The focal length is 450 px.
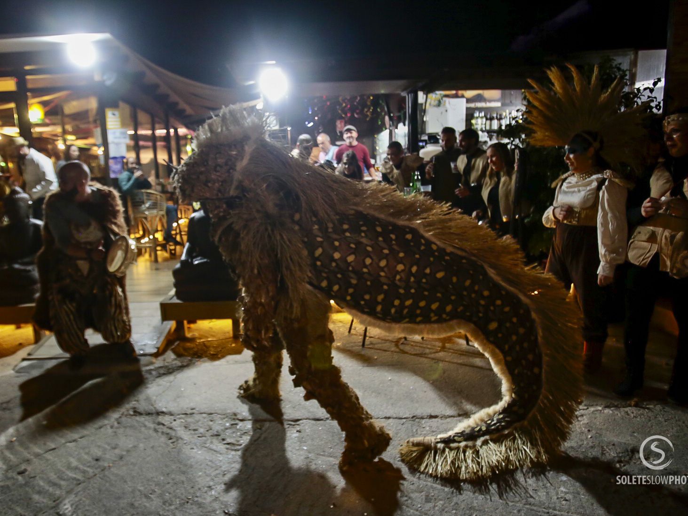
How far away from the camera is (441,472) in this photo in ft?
6.92

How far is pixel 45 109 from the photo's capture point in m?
8.30

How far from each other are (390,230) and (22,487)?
2.15 meters

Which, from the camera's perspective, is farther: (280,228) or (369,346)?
(369,346)

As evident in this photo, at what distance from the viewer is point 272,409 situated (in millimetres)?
2801

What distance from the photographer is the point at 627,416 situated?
2.67m

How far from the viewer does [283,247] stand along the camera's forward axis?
200 cm

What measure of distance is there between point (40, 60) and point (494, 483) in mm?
8930

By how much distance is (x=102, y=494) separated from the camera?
2075mm

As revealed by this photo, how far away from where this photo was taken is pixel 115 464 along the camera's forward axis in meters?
2.29

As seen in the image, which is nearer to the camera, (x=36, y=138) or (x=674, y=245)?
(x=674, y=245)

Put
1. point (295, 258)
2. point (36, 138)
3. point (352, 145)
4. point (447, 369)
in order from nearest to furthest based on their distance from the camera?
point (295, 258) < point (447, 369) < point (352, 145) < point (36, 138)

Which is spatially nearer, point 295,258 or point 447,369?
point 295,258

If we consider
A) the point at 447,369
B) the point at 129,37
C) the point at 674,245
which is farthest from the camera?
the point at 129,37

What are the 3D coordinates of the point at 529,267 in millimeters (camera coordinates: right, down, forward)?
(923, 46, 2217)

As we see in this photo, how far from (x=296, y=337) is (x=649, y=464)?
187 centimetres

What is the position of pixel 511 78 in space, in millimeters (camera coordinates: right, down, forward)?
(2584, -2761, 6868)

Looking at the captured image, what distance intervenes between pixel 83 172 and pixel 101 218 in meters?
0.35

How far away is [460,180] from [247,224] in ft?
12.7

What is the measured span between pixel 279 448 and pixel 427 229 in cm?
142

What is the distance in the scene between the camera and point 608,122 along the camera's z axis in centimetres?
280

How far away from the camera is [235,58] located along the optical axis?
297 inches

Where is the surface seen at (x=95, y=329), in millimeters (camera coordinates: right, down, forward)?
(-1958, 562, 3492)
